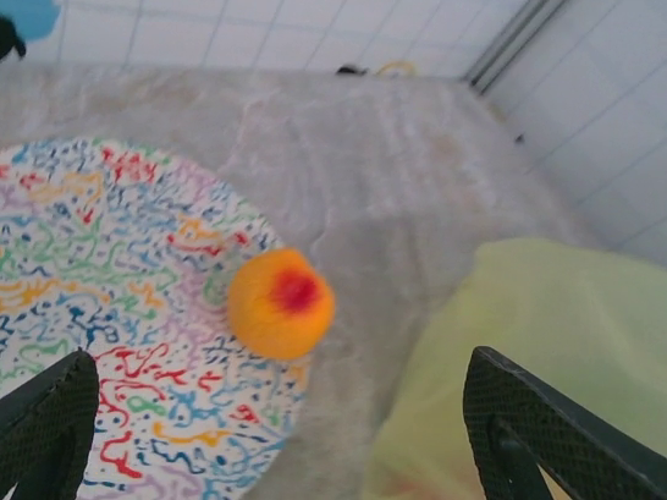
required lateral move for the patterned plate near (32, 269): left
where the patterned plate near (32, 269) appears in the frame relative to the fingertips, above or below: above
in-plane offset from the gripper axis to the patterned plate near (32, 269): 144 mm to the left; 86 mm down
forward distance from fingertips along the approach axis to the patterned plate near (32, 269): 161 mm
